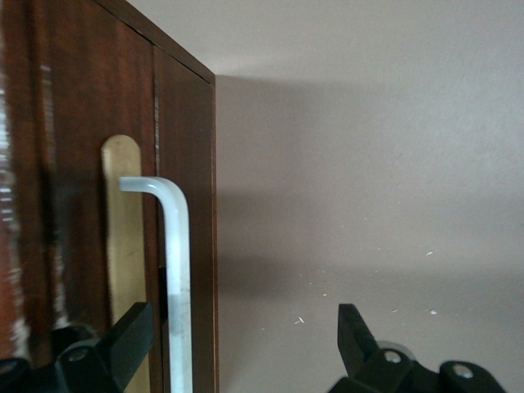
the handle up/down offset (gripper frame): Up by 6 cm.
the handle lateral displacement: Left by 3 cm.
